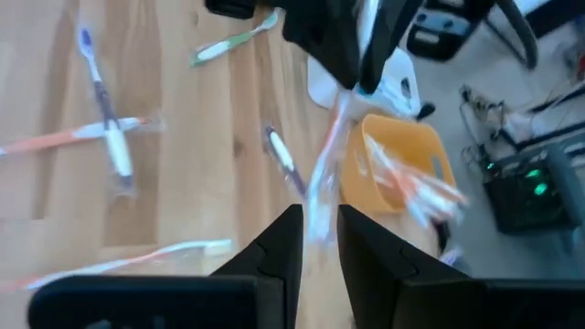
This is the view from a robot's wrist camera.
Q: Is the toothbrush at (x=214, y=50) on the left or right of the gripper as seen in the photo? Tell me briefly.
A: Left!
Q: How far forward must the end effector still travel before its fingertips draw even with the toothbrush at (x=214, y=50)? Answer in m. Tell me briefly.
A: 0.344 m ahead.
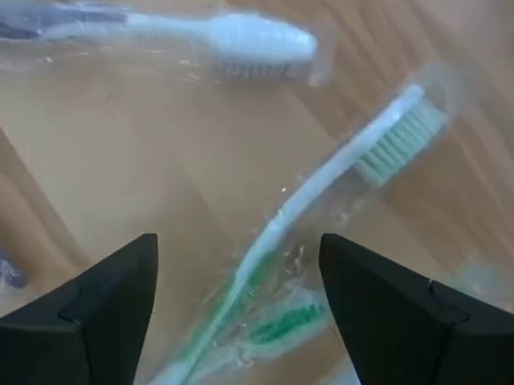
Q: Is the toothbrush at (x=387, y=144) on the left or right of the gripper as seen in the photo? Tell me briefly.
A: Right!
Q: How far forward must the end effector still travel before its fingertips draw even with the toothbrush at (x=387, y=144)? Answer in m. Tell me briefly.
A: 0.011 m ahead.
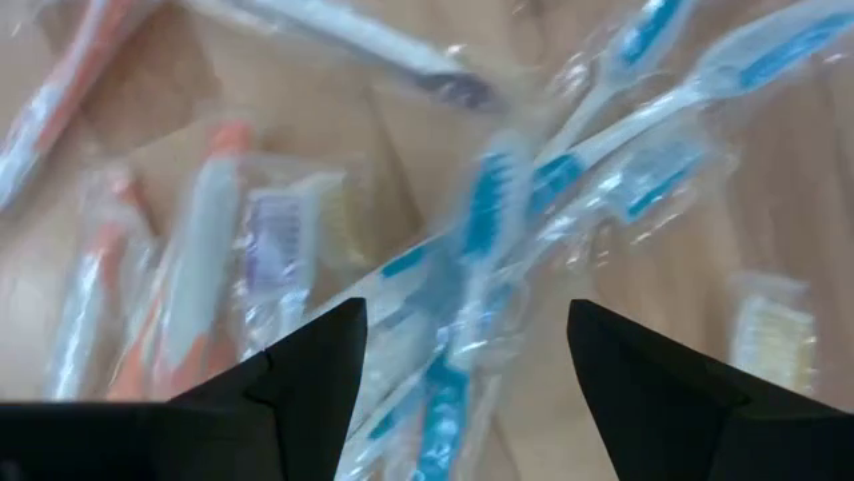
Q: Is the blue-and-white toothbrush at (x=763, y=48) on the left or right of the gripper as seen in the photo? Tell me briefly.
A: Right!
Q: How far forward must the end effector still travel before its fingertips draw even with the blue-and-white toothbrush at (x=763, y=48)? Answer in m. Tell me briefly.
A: 0.013 m ahead.
